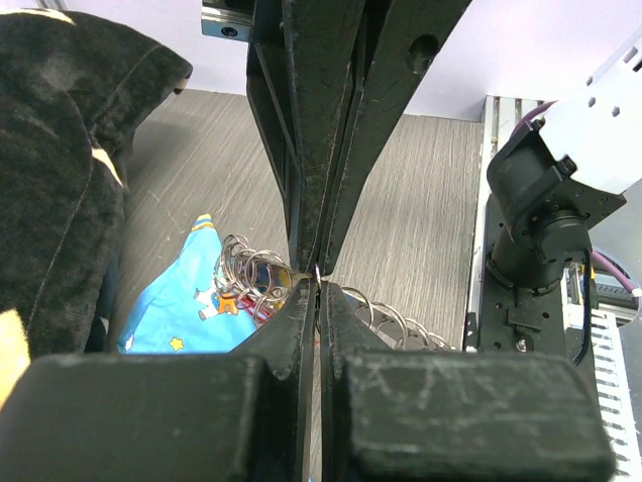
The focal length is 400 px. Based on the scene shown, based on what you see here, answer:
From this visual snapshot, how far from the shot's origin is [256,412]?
3.7cm

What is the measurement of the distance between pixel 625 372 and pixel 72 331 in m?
0.435

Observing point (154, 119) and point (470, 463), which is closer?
point (470, 463)

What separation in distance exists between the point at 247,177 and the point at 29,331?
30.9 cm

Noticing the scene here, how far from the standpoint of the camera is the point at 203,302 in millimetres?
387

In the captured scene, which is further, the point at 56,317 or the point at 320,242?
the point at 56,317

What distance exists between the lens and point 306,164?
0.115 m

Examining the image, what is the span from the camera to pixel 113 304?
40.4 cm

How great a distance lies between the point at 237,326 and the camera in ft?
1.196

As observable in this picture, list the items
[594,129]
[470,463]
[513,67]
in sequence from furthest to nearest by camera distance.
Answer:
1. [513,67]
2. [594,129]
3. [470,463]

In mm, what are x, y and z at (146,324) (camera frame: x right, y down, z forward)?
(-152, 73, 344)

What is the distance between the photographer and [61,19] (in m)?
0.386

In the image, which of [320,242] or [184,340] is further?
[184,340]

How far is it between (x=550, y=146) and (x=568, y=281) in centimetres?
17.0

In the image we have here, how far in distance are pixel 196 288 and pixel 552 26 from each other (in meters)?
0.537

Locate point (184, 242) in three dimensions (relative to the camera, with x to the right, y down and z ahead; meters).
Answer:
(-0.156, 0.001, 0.451)

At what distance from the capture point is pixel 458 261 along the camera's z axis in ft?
1.345

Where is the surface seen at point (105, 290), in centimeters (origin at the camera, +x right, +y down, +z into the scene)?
(-18.9, 4.3, 34.4)

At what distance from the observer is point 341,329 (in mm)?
94

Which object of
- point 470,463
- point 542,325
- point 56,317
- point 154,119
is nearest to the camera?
point 470,463

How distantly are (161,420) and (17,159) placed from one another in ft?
1.143

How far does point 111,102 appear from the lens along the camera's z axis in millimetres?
405
